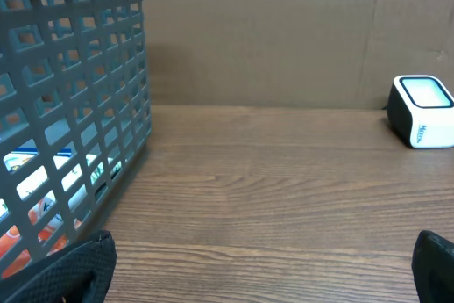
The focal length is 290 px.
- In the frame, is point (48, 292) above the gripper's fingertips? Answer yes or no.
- No.
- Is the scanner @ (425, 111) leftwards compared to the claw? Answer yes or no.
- no
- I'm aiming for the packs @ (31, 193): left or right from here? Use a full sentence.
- In the photo, the packs @ (31, 193) are found to the left of the gripper.
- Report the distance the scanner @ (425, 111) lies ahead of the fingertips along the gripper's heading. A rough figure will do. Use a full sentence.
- For the fingertips to be even with the scanner @ (425, 111), the arm must advance 36 cm.
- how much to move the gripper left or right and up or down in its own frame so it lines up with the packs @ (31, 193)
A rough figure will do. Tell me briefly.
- It's 16 cm to the left and 5 cm down.
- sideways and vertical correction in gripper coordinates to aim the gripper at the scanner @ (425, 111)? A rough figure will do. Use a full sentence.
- It's 26 cm to the right and 8 cm down in the gripper's frame.
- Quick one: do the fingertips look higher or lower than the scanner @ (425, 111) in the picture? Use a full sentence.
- In the picture, the fingertips appear lower than the scanner @ (425, 111).
